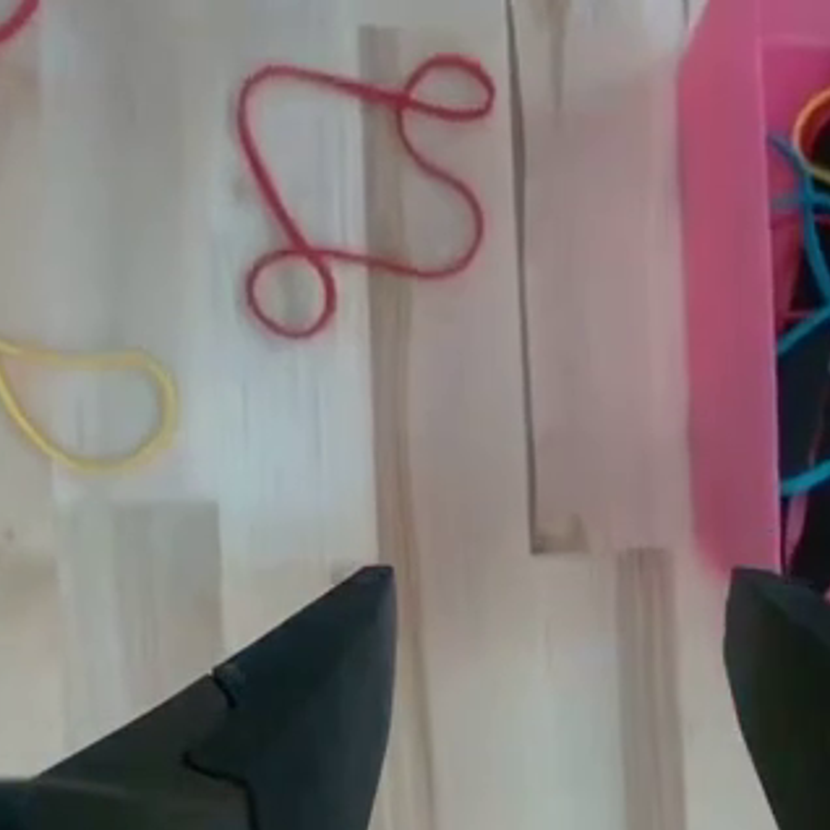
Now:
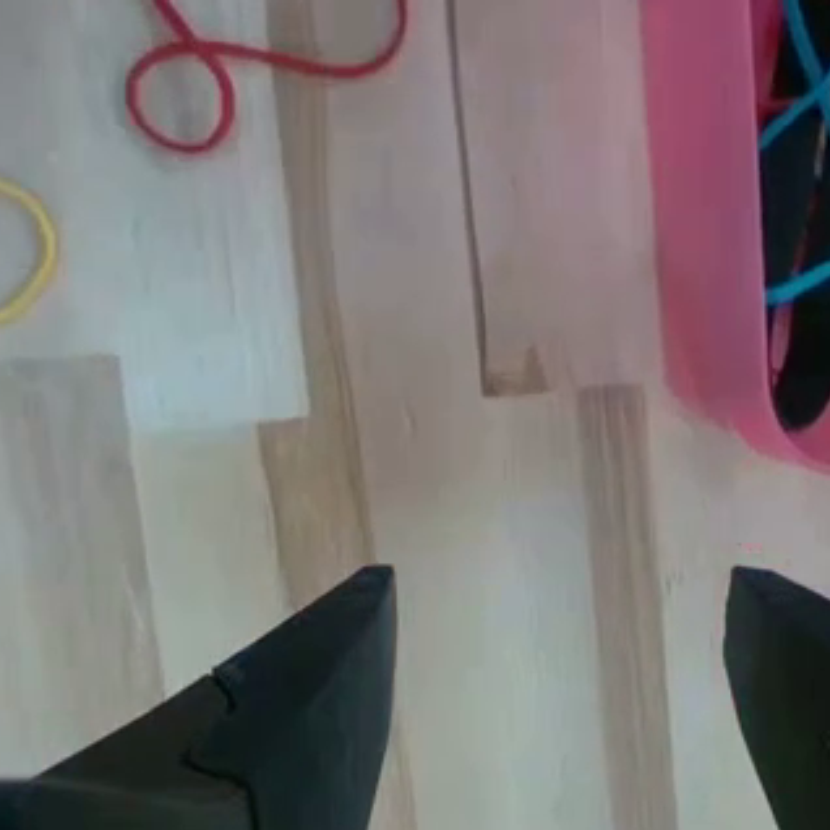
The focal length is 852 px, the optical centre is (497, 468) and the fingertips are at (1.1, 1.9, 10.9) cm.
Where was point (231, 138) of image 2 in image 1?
[330, 327]
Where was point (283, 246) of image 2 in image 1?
[366, 415]
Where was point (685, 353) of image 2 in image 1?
[711, 523]
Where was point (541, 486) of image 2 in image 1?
[579, 639]
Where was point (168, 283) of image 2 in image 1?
[265, 443]
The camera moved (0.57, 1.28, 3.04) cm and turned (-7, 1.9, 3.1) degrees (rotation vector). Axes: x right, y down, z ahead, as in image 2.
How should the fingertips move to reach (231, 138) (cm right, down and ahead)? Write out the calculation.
In image 1: (330, 327)
Lens distortion: small
Without the rotation = (330, 327) rotated by (7, -1.9, -3.1) degrees = (285, 226)
Parallax in y = 226 − 138 = 88 px
Pixels from centre = 226 − 468 = -242 px
Depth = (focal length × move down − pixels from centre × move ahead) ÷ parallax = (852 × 1.28 − (-242) × 3.04) ÷ 88 = (1090.56 − (-735.68)) ÷ 88 = 1826.24 ÷ 88 = 20.8 cm
Right of the camera = (x − centre x) × depth ÷ focal length = (231 − 497) × 20.8 ÷ 852 = -6.5 cm
Down from the camera = (y − centre y) × depth ÷ focal length = (138 − 468) × 20.8 ÷ 852 = -8.1 cm
Offset = (right, down, depth) − fingertips = (-6.5, -8.1, 20.8) − (1.1, 1.9, 10.9) = (-7.6, -10.0, 9.9) cm
Would the fingertips close on that exact spot? no
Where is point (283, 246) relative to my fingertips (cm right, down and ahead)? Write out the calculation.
In image 1: (366, 415)
Lens distortion: small
Without the rotation = (366, 415) rotated by (7, -1.9, -3.1) degrees = (329, 317)
Parallax in y = 317 − 246 = 71 px
Pixels from centre = 317 − 468 = -151 px
Depth = (focal length × move down − pixels from centre × move ahead) ÷ parallax = (852 × 1.28 − (-151) × 3.04) ÷ 71 = (1090.56 − (-459.04)) ÷ 71 = 1549.6 ÷ 71 = 21.8 cm
Right of the camera = (x − centre x) × depth ÷ focal length = (283 − 497) × 21.8 ÷ 852 = -5.5 cm
Down from the camera = (y − centre y) × depth ÷ focal length = (246 − 468) × 21.8 ÷ 852 = -5.7 cm
Offset = (right, down, depth) − fingertips = (-5.5, -5.7, 21.8) − (1.1, 1.9, 10.9) = (-6.6, -7.6, 10.9) cm
Would the fingertips close on that exact spot? no
